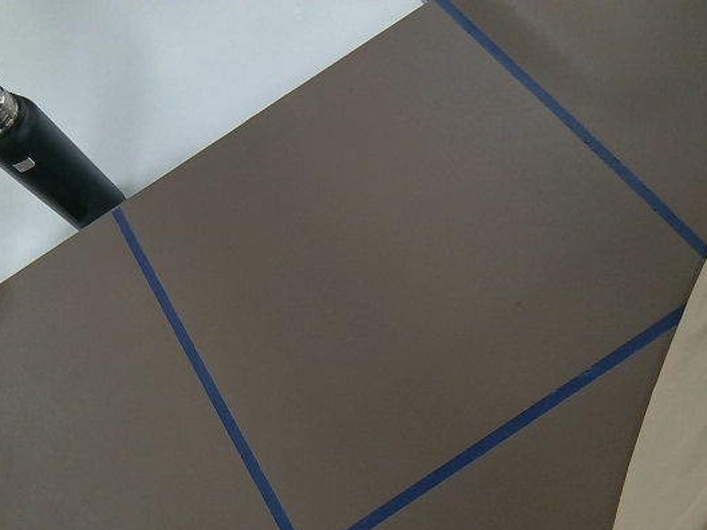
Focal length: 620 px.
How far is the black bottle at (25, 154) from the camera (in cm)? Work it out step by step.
Real span ≈ 6.6 cm
Opposite edges: (8, 172), (54, 126)
Span in the image = √((54 - 8)² + (172 - 126)²) = 65 px
Distance from the camera = focal length × real span / span in the image = 620 × 6.6 / 65 = 63.0 cm
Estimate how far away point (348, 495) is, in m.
0.496
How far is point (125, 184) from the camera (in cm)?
75.1
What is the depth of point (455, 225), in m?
0.554
